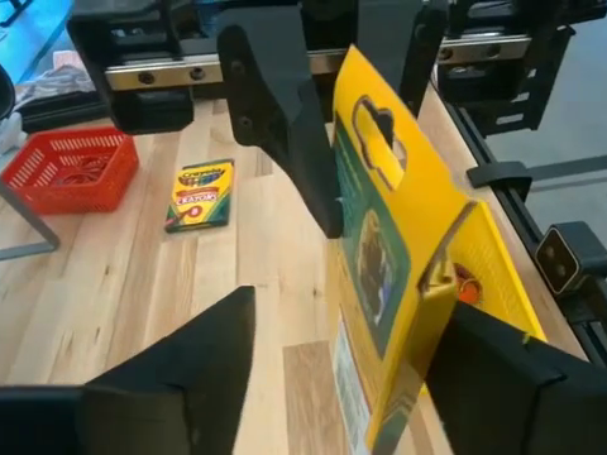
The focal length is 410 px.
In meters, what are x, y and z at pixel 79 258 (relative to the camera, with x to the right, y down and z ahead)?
(-0.257, 0.035, 0.463)

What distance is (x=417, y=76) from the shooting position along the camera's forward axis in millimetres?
154

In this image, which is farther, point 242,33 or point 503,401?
point 242,33

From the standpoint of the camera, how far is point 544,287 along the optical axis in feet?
1.143

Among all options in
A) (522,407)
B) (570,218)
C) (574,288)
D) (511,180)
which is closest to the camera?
(522,407)

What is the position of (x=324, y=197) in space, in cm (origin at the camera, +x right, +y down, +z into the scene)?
(0.6, -0.9, 12.1)

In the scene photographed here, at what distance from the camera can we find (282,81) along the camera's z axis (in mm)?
135

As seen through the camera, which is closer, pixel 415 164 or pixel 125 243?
pixel 415 164

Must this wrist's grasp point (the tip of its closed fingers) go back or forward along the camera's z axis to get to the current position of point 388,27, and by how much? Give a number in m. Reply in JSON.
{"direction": "forward", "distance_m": 0.029}

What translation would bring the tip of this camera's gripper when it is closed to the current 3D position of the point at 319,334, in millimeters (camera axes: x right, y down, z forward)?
(4, 73, 246)

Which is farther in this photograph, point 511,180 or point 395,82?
point 511,180

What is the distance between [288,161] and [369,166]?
0.196ft

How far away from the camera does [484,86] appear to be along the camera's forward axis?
0.626ft

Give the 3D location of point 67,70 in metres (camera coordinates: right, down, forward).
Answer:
(-0.393, -0.262, 0.675)

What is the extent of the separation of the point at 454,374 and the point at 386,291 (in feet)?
0.070

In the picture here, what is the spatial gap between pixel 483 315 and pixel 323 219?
55 millimetres

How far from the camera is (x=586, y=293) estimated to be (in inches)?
12.20

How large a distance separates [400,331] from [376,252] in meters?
0.019

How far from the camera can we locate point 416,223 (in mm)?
68

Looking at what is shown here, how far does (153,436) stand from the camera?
4.6 cm

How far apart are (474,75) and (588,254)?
0.196 m

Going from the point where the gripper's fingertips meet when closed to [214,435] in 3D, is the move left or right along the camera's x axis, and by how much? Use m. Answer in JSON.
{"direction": "left", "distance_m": 0.024}

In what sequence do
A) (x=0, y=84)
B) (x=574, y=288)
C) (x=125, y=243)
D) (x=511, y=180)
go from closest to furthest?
1. (x=574, y=288)
2. (x=511, y=180)
3. (x=125, y=243)
4. (x=0, y=84)

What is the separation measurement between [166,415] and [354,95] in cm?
8.0

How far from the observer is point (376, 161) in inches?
3.40

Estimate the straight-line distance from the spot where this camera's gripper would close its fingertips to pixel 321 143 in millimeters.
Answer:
50

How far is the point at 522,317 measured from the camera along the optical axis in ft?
0.938
